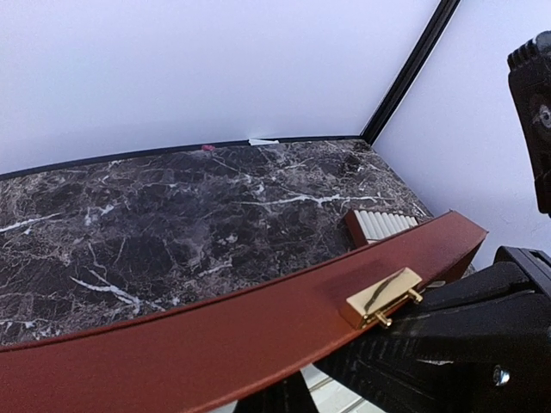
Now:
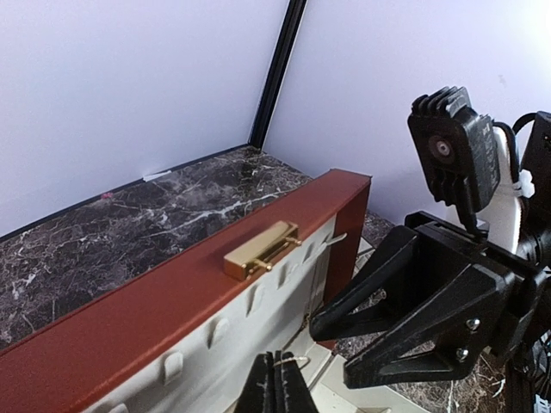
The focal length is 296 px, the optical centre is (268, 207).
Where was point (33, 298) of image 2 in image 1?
[104, 229]
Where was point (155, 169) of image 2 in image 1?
[263, 135]
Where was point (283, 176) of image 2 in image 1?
[386, 182]
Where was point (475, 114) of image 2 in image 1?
moved
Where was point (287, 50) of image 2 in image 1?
[424, 55]
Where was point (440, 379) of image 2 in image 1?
moved
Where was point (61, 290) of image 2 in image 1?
[135, 230]
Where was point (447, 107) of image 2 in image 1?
moved
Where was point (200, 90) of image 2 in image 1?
[329, 70]
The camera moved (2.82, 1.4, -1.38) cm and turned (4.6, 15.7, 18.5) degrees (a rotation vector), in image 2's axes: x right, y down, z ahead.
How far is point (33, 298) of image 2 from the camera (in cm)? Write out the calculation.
Match in image 1: (104, 229)
Lens distortion: too large to triangulate
Depth: about 25.1 cm
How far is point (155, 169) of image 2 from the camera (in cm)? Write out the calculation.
Match in image 1: (263, 135)
Lens distortion: too large to triangulate
Depth: about 55.4 cm
